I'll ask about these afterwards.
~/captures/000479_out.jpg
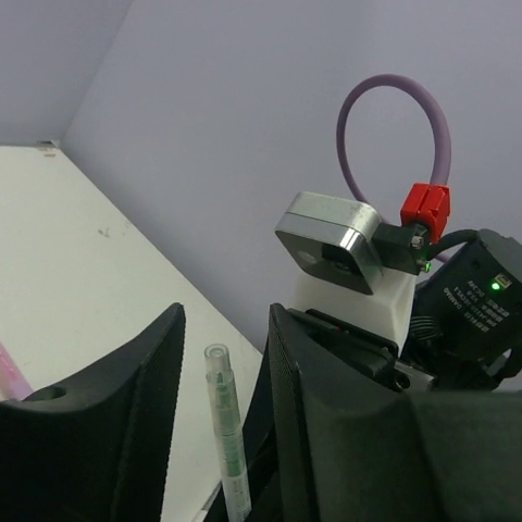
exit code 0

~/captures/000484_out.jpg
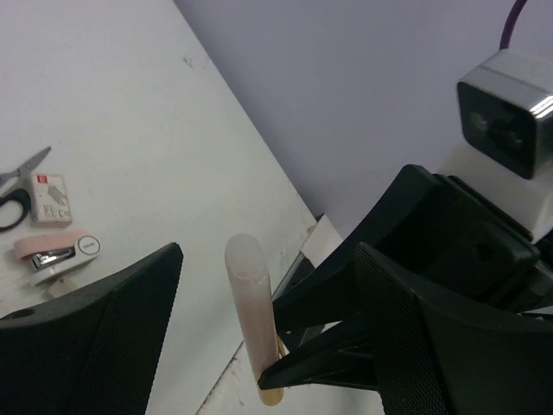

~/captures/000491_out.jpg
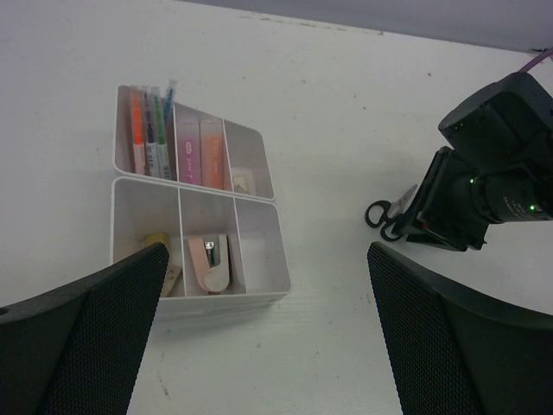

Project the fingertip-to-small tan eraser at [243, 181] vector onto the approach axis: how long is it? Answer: 21.9 cm
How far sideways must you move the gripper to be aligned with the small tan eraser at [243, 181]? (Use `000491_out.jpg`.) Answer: left 3.7 cm
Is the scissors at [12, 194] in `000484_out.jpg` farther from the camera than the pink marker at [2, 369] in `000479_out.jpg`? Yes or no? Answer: no
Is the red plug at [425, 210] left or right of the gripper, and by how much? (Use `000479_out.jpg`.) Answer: right 8.0 cm
